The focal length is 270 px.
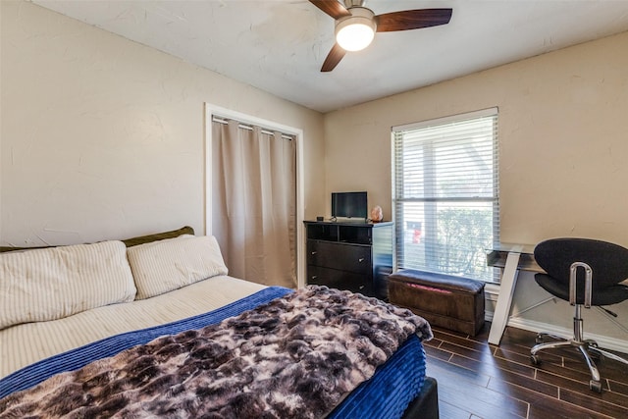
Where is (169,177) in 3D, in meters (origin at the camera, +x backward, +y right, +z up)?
(-2.38, -1.27, 0.28)

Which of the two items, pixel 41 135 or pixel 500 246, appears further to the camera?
pixel 500 246

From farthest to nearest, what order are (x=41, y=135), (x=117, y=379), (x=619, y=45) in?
(x=619, y=45) → (x=41, y=135) → (x=117, y=379)

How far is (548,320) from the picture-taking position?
2445 millimetres

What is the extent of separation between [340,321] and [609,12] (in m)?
2.81

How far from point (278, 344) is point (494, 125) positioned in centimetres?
289

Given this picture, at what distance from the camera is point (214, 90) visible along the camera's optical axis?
8.85ft

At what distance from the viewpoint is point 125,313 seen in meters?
1.48

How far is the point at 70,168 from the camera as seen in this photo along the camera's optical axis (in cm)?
187

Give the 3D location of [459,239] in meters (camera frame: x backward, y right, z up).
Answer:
(-2.89, 1.55, -0.32)

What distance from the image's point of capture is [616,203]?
217cm

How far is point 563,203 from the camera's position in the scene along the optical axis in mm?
2369

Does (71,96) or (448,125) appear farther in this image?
(448,125)

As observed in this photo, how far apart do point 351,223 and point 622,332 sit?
7.71ft

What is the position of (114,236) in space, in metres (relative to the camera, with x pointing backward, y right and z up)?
(-2.05, -1.51, -0.21)

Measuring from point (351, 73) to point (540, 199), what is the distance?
2.13m

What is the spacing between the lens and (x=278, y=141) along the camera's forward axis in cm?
336

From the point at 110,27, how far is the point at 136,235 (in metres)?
1.57

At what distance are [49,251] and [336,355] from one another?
1672 mm

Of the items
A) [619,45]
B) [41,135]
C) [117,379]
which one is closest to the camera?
[117,379]

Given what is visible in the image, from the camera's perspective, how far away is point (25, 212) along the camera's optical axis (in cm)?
170

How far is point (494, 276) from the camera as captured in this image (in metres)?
2.72

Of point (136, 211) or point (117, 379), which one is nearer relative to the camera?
point (117, 379)
